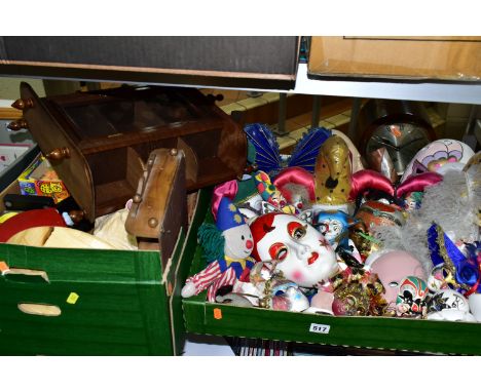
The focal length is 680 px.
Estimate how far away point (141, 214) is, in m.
1.291
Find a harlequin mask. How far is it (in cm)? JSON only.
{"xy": [293, 248], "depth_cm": 150.6}
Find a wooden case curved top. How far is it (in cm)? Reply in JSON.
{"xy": [132, 139], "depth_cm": 143.3}
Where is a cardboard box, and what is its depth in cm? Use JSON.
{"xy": [42, 181], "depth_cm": 161.1}
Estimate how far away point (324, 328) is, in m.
1.392
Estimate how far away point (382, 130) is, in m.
1.802
